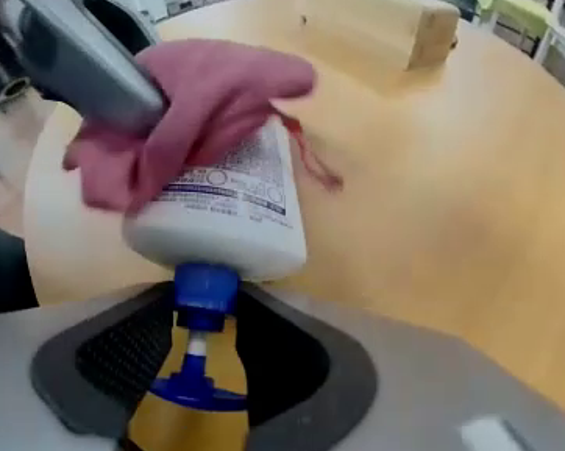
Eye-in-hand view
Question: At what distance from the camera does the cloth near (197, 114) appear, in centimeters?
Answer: Around 7.4 centimeters

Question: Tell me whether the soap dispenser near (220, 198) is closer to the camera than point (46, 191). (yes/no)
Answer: Yes

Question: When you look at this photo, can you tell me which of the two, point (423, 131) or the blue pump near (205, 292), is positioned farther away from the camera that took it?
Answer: Point (423, 131)

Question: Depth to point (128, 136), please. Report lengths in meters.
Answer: Around 0.082 meters

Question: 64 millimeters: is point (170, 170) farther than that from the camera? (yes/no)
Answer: Yes

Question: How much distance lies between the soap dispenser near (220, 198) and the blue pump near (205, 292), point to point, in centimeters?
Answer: Around 4.2 centimeters

